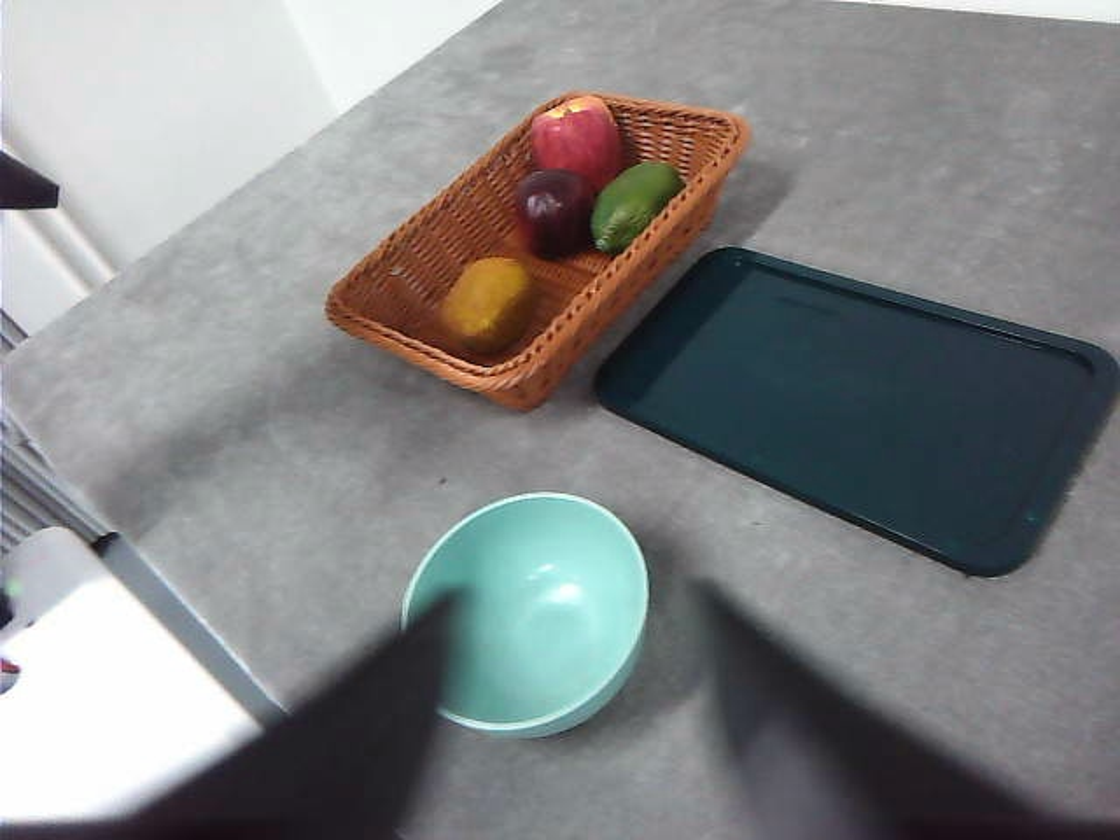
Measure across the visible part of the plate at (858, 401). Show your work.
Actual size ≈ 26.9 cm
Edge pixels: (663, 296), (1074, 479)
Size in pixels = √((1074 − 663)² + (479 − 296)²) = 450 px
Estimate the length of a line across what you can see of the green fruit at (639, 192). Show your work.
Actual size ≈ 7.6 cm
Edge pixels: (594, 241), (665, 164)
Size in pixels = √((665 − 594)² + (241 − 164)²) = 105 px
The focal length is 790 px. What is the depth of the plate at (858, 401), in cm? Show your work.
Distance = focal length × actual size / size in pixels = 790 × 26.9 / 450 = 47.2 cm
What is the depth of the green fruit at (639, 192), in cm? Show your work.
Distance = focal length × actual size / size in pixels = 790 × 7.6 / 105 = 57.2 cm
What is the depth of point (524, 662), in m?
0.400
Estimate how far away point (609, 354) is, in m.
0.535
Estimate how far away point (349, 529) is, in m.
0.492
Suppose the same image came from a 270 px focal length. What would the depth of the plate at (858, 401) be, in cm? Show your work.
Distance = focal length × actual size / size in pixels = 270 × 26.9 / 450 = 16.1 cm
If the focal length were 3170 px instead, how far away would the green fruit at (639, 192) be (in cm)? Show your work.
Distance = focal length × actual size / size in pixels = 3170 × 7.6 / 105 = 229.4 cm
